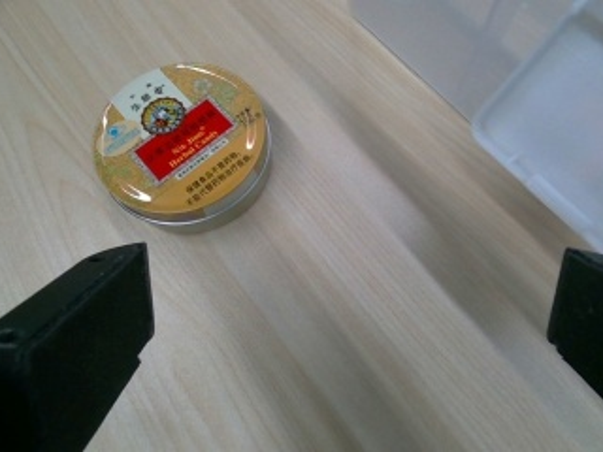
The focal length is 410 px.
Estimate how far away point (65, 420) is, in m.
0.06
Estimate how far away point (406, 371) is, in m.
0.15
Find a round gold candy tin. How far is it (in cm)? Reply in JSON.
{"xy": [183, 134], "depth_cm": 16.3}
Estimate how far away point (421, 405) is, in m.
0.15
